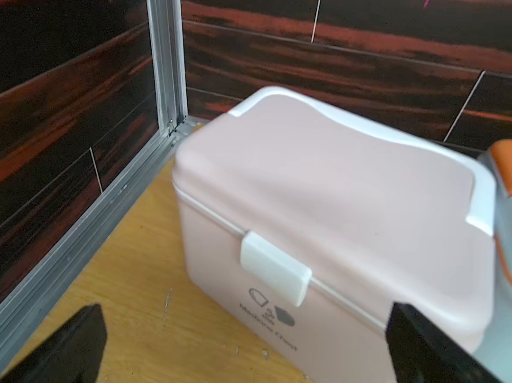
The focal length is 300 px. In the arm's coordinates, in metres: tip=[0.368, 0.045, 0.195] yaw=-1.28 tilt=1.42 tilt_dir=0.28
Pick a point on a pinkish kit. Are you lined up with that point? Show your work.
Pinkish kit: at (334, 205)
Going straight down, the gripper lands at: (233, 369)
Offset right in the image ≈ 0.062 m
Offset up in the image ≈ 0.084 m
Image right, in the arm's axes = (cos(yaw), sin(yaw)) = (cos(-1.28), sin(-1.28)) = (0.287, -0.958)
Image up, in the arm's axes = (-sin(yaw), cos(yaw)) = (0.958, 0.287)
Move = offset right * image right + offset up * image up = 0.062 * (0.287, -0.958) + 0.084 * (0.958, 0.287) = (0.098, -0.035) m
Goal = tip + move = (0.368, 0.045) + (0.098, -0.035) = (0.466, 0.010) m
Length of the move = sqrt(0.098^2 + (-0.035)^2) = 0.104 m
Lined up (within 0.02 m)? 0.104 >= 0.02, so no
